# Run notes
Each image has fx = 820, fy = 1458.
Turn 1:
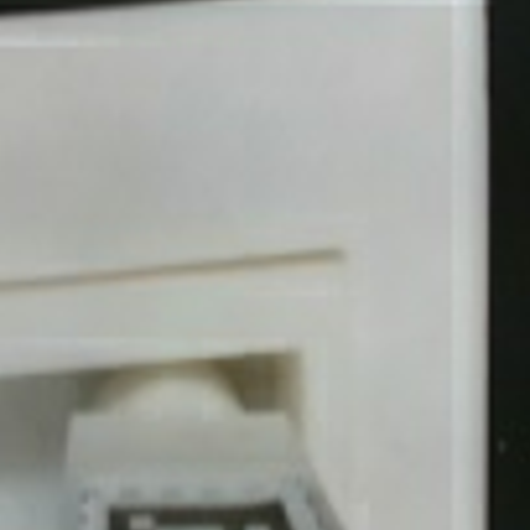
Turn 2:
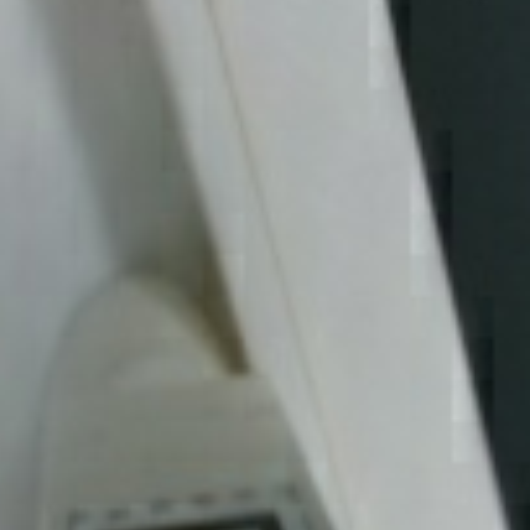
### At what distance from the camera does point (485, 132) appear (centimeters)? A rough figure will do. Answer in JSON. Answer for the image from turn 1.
{"value_cm": 15}

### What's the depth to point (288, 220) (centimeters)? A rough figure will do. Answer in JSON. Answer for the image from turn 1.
{"value_cm": 12}

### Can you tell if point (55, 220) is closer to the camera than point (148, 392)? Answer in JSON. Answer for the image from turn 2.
{"value": false}

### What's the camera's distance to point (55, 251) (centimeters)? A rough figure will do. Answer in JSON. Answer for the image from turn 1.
{"value_cm": 11}

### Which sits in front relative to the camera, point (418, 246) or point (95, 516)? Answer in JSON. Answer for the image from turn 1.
{"value": "point (95, 516)"}

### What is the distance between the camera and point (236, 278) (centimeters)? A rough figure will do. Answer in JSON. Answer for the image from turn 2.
{"value_cm": 11}

